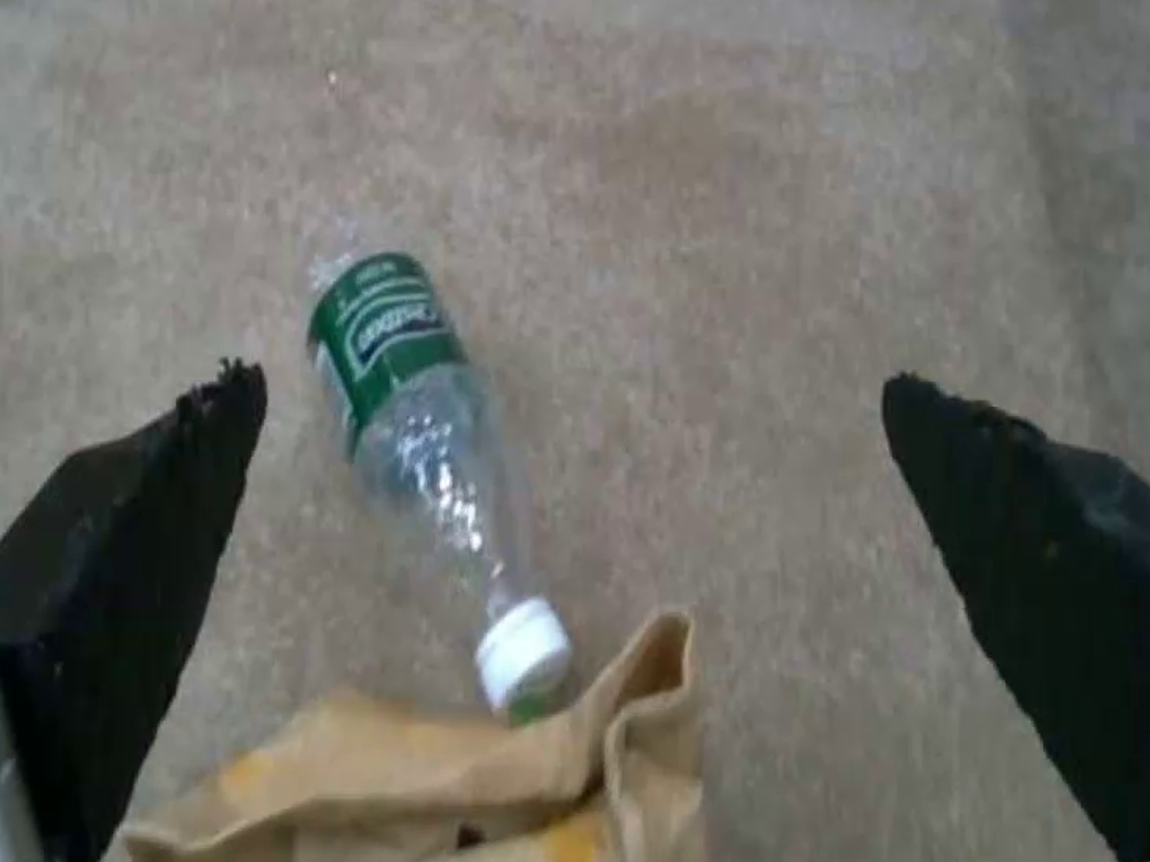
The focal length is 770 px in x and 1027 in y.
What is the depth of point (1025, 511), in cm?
9.2
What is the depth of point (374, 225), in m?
0.42
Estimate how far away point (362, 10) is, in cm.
51.5
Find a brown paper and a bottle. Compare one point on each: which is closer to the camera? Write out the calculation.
Brown paper: at (371, 796), depth ≈ 22.6 cm
Bottle: at (423, 438), depth ≈ 28.6 cm
Compare the depths: 22.6 < 28.6
Closer to the camera: brown paper
